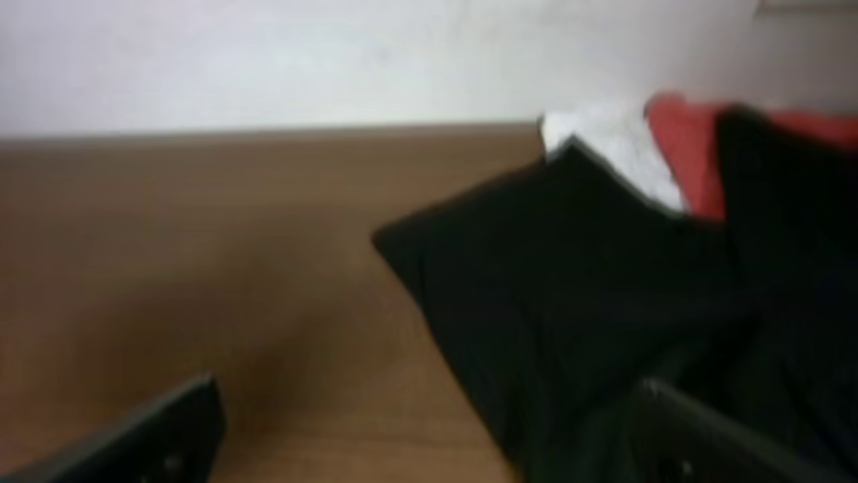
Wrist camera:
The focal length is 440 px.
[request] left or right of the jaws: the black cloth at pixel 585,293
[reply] right
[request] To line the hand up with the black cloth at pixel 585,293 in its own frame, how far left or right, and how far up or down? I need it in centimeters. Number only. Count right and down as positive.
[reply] (14.2, 13.5)
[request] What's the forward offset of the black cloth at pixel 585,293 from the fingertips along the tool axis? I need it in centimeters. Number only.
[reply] 26.6
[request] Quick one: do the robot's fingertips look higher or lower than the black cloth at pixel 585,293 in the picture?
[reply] lower
